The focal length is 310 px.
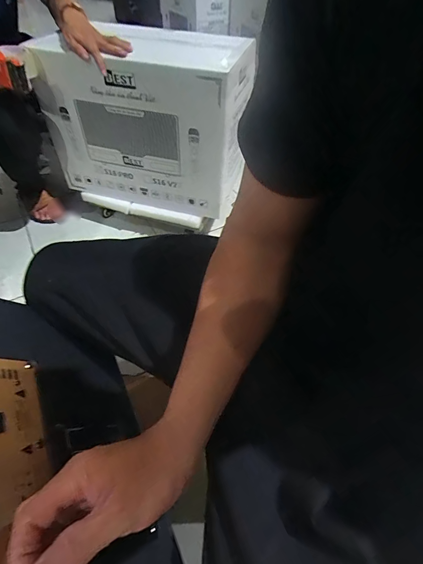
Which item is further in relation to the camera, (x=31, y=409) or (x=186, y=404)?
(x=31, y=409)

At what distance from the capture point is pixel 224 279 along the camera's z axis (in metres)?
0.315

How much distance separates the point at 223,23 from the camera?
7.388 ft

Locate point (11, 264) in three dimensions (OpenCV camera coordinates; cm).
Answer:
(-65.7, -5.8, 103.3)

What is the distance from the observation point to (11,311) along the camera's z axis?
398 millimetres

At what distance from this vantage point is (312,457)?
309mm

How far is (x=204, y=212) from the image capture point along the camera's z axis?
3.323 feet

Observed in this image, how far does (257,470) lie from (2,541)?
0.217m

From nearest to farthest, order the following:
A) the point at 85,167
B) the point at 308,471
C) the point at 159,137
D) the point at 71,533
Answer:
the point at 71,533
the point at 308,471
the point at 159,137
the point at 85,167

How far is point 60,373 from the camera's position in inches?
15.26

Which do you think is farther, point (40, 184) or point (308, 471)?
point (40, 184)

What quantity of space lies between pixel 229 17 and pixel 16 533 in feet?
9.587

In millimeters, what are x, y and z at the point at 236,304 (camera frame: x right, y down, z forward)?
(24, 22, 303)

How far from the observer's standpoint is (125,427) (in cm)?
39.8

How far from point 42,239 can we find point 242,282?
105.7 centimetres

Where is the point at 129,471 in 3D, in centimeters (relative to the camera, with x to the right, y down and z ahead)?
(-5.8, 13.4, 22.3)

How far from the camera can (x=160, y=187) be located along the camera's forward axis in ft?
3.262

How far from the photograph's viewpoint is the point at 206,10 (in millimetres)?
2266

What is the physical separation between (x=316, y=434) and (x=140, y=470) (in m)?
0.186

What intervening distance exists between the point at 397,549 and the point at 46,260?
497mm

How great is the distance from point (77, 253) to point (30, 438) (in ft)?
0.812

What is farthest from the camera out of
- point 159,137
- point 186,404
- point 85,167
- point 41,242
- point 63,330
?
point 41,242
